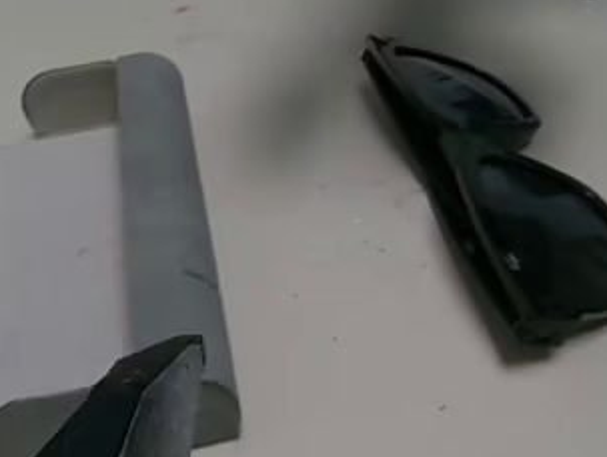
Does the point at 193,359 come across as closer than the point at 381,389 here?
Yes

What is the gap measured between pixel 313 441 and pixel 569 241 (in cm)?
8.5

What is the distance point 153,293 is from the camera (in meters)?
0.188

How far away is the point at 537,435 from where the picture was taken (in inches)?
6.88

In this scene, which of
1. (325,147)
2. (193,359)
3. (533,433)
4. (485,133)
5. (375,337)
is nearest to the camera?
(193,359)

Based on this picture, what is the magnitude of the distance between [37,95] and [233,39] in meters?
0.094

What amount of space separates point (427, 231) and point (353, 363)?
0.054 metres

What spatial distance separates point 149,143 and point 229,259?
42 millimetres

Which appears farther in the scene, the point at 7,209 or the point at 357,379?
the point at 7,209

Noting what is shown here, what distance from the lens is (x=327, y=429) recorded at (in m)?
0.183

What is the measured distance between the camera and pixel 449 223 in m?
0.226

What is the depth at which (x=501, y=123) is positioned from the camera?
24.7 cm

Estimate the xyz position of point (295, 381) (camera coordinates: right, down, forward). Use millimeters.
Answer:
(-2, 39, 196)

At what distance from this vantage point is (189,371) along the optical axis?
0.382 ft

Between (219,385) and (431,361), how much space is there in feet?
0.179

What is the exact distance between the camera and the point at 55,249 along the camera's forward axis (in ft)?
0.805

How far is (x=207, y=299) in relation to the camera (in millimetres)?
194

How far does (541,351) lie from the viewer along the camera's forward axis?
0.633ft

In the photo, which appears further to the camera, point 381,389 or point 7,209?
point 7,209

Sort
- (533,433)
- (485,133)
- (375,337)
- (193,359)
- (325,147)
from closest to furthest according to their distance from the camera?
(193,359) → (533,433) → (375,337) → (485,133) → (325,147)

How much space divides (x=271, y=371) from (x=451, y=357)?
4.6 centimetres

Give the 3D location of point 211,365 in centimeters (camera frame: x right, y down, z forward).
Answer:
(-2.1, 3.1, 17.8)

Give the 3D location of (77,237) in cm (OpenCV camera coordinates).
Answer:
(-7.0, 0.3, 24.9)
